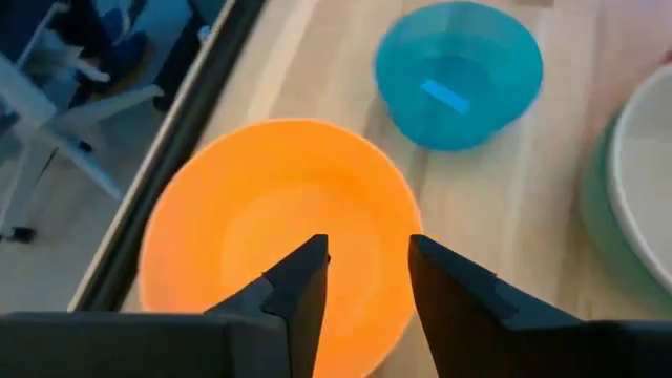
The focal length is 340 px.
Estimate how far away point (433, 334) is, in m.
0.083
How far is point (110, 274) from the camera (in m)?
0.266
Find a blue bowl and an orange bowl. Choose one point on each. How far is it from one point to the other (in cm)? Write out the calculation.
Blue bowl: at (460, 63), depth ≈ 29.1 cm
Orange bowl: at (292, 180), depth ≈ 26.7 cm
Difference in the image plane ≈ 17.4 cm
Depth difference = 29.1 − 26.7 = 2.4 cm
Straight-line distance = √(difference in the image plane² + depth difference²) = √(17.4² + 2.4²) = 17.6 cm
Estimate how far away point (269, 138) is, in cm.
24.0
